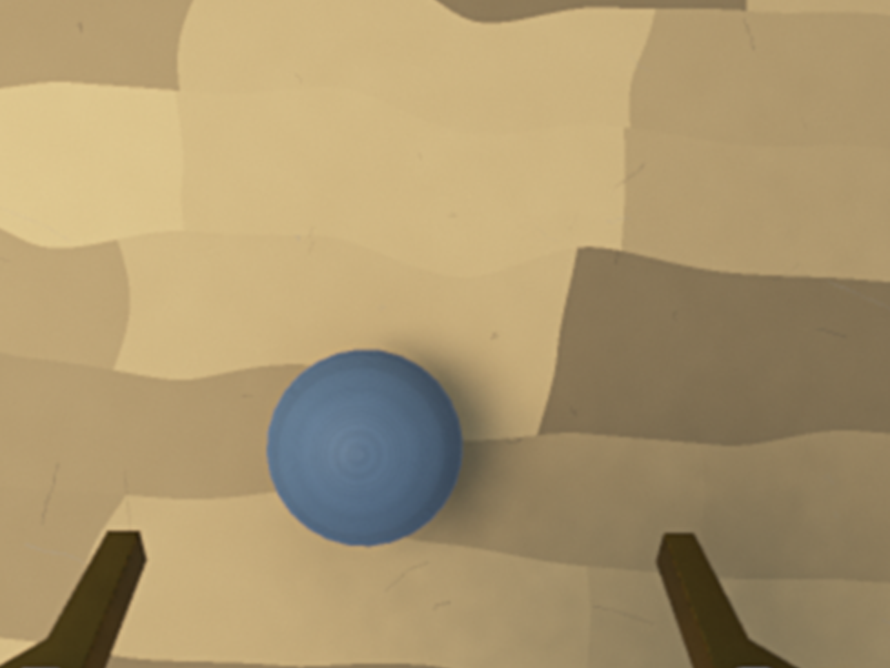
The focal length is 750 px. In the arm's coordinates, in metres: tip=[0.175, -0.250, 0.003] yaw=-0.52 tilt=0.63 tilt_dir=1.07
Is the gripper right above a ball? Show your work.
Ball: pixel (365, 447)
Going straight down, the gripper lands at: (409, 494)
Error right in the picture ~ -0.014 m
Error up in the picture ~ 0.015 m
Picture right, in the arm's axes = (cos(yaw), sin(yaw)) = (cos(-0.52), sin(-0.52)) = (0.868, -0.497)
Picture up, in the arm's axes = (-sin(yaw), cos(yaw)) = (0.497, 0.868)
Move = error right * picture right + error up * picture up = -0.014 * (0.868, -0.497) + 0.015 * (0.497, 0.868) = (-0.005, 0.020) m
New position = tip + move = (0.175, -0.250) + (-0.005, 0.020) = (0.170, -0.230) m
Length of the move = sqrt((-0.005)**2 + 0.020**2) = 0.021 m
Lined up (within 0.02 m)? 0.021 >= 0.02, so no
